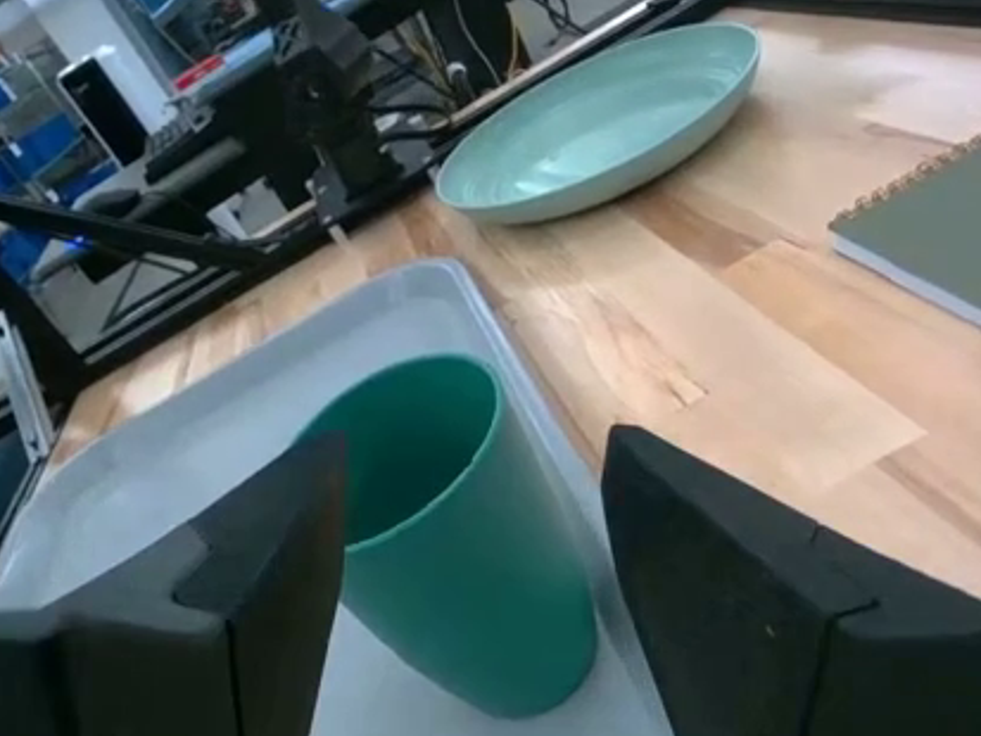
To line the hand up with the cup at 445,528, how far left or right, and how far up or down?
a: left 0 millimetres, down 65 millimetres
b: left 0 millimetres, up 65 millimetres
a
